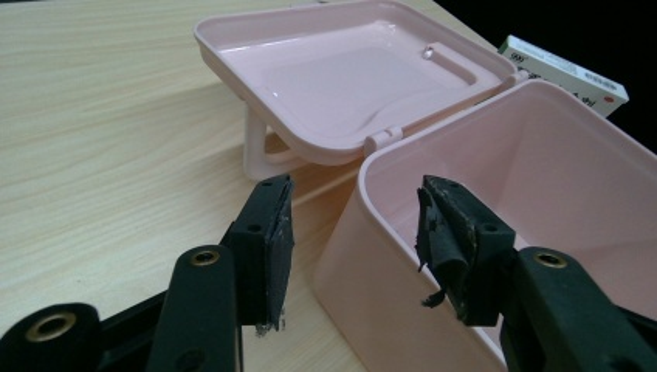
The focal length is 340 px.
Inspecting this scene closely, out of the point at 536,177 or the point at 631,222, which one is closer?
the point at 631,222

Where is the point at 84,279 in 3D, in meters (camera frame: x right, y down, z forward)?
(-0.157, 0.060, 0.214)

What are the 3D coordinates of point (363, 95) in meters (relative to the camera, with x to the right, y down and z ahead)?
(0.026, -0.067, 0.247)

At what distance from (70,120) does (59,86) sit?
45mm

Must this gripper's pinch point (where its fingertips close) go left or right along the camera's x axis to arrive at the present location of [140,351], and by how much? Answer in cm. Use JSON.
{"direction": "left", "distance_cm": 4.5}

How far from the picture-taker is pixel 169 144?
291mm

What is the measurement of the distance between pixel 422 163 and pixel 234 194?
0.153 m

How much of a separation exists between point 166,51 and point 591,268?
0.456 m

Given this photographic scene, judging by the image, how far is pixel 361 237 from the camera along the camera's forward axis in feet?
0.528

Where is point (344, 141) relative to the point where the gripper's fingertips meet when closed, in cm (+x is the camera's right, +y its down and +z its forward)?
(-0.1, -3.1, 6.2)

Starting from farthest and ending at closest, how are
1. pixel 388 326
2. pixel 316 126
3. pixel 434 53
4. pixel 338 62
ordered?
pixel 434 53 > pixel 338 62 > pixel 316 126 > pixel 388 326

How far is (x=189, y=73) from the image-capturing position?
0.348 m

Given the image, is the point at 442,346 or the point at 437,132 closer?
the point at 442,346

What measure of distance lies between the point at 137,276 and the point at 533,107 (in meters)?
0.318

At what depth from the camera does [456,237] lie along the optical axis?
0.084m

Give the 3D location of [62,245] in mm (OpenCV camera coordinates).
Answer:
(-177, 40, 222)

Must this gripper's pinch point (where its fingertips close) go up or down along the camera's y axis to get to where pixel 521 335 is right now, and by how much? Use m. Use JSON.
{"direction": "down", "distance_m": 0.024}

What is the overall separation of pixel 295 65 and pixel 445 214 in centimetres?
19.9

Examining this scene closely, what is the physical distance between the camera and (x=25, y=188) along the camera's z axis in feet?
0.783

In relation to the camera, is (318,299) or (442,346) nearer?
(442,346)

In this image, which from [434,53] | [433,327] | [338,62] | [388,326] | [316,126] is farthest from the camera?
[434,53]

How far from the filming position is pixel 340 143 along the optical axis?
0.175 meters

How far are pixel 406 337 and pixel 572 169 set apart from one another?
20.6 centimetres

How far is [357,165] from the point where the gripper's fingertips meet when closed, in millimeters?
218

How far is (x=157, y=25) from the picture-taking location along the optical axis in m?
0.383

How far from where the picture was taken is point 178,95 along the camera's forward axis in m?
0.327

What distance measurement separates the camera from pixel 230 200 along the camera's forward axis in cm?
27.4
